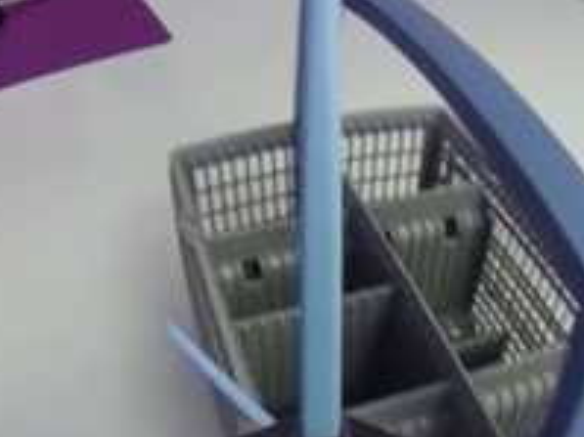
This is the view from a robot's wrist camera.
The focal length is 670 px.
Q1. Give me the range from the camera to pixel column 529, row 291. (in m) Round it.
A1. 0.29 meters.

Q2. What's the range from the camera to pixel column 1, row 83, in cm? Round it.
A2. 63 centimeters.

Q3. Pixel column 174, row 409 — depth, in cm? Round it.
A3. 35 centimeters.

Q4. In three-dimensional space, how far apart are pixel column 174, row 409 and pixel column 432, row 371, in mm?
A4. 164 millimeters.

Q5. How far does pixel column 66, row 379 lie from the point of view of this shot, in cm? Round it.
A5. 36 centimeters.

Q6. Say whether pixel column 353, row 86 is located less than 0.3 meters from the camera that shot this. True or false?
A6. False.

